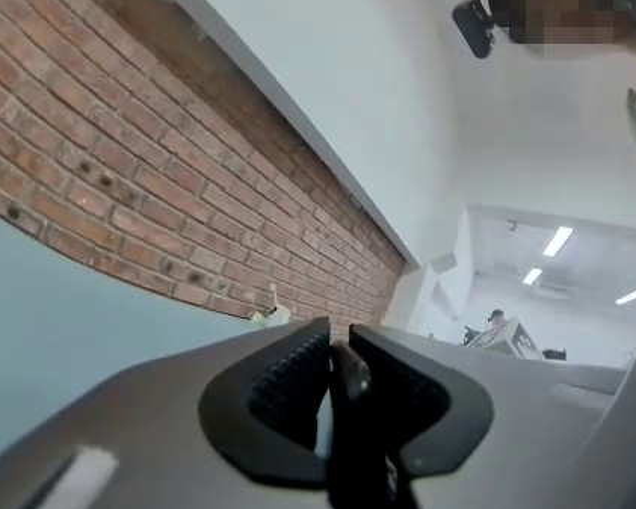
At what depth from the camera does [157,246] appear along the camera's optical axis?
0.566 meters

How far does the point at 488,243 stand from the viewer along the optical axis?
321.3cm

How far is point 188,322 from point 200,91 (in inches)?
24.95

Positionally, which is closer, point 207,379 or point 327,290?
point 207,379

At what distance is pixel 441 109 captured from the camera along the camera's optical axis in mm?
1376

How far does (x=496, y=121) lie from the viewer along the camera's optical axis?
1630 millimetres

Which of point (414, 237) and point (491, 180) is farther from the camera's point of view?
point (491, 180)

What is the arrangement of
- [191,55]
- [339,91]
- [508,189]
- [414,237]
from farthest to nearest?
[508,189] → [414,237] → [339,91] → [191,55]

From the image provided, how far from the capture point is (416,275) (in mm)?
1818

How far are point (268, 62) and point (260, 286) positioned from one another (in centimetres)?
73.8

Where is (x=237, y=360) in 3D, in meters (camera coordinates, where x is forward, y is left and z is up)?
(0.077, 0.028, -0.037)

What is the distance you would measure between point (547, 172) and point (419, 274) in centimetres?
164.4

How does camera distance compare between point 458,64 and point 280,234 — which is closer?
point 280,234

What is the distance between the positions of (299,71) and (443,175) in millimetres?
1581

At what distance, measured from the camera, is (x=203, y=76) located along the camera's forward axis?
19.15 inches

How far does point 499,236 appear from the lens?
9.521 ft

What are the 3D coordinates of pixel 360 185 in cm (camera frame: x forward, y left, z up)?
(91.1, -17.7, 29.0)

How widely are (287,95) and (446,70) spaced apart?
5.777 feet

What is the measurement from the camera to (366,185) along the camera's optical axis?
3.061 ft

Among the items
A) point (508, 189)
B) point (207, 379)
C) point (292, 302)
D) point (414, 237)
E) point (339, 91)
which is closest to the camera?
point (207, 379)

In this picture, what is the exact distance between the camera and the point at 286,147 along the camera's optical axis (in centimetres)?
76.3

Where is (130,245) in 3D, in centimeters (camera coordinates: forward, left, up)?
(51.1, 48.4, 0.5)

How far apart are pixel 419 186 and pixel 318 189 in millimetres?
778
